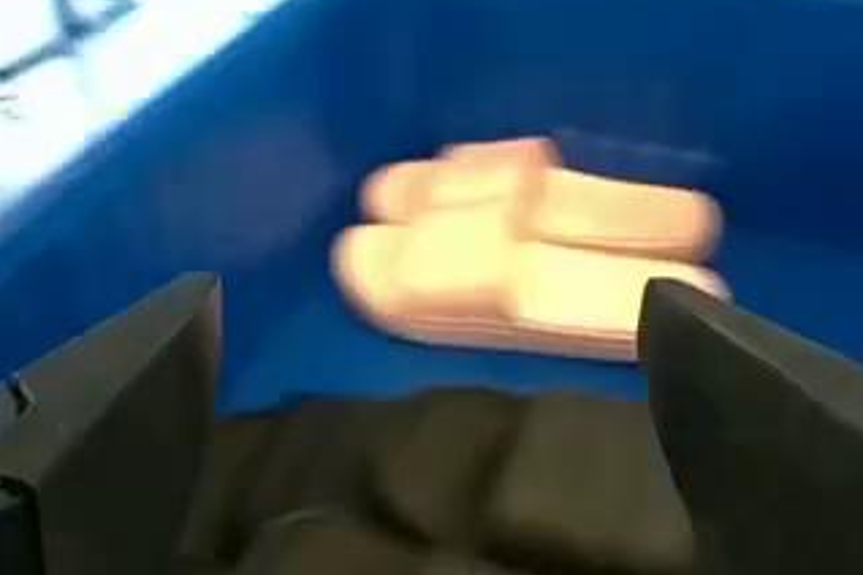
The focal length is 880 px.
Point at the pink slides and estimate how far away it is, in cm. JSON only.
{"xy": [533, 250], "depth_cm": 60.3}
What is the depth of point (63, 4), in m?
3.289
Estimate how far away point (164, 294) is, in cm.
9.6
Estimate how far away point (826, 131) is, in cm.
62.2
